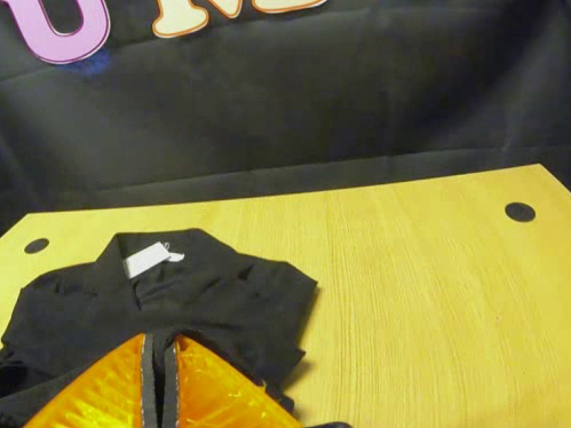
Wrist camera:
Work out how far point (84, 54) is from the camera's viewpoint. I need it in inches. 27.1
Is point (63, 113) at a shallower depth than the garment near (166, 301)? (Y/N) N.
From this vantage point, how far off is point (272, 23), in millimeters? 667
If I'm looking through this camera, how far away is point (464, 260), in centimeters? 46.2
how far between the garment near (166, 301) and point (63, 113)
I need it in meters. 0.646
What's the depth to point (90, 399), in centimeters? 8.6
